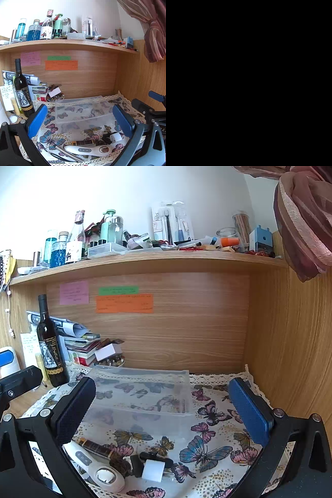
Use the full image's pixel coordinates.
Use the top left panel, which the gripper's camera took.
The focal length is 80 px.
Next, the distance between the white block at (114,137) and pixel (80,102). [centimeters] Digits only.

31.2

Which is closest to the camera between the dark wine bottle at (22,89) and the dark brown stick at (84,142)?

dark brown stick

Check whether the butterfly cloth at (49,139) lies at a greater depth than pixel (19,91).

no

